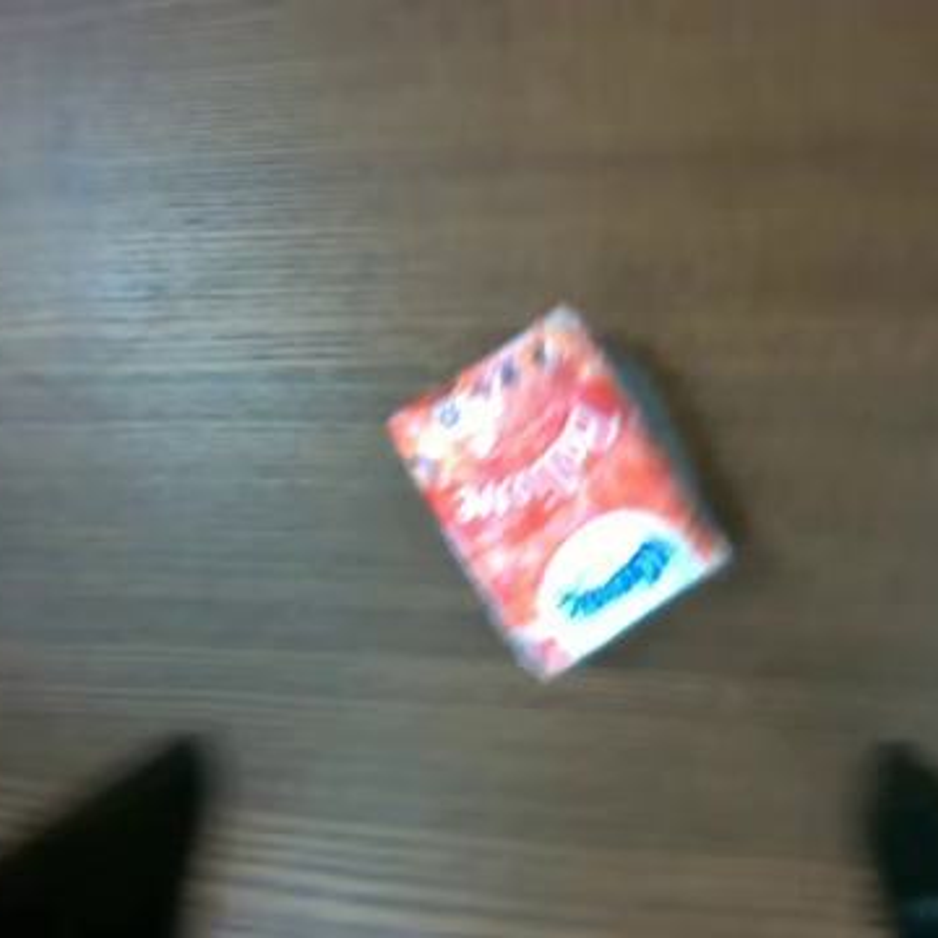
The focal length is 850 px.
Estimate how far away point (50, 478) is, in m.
0.254
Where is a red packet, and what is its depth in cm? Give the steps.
Pixel: (577, 525)
Opposite edges: (473, 366), (637, 620)
Size in the image = √((637 - 473)² + (620 - 366)²) = 302 px
Real size ≈ 7.1 cm
Distance = focal length × real size / size in the image = 850 × 7.1 / 302 = 20.0 cm
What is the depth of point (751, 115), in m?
0.225
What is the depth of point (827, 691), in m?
0.218
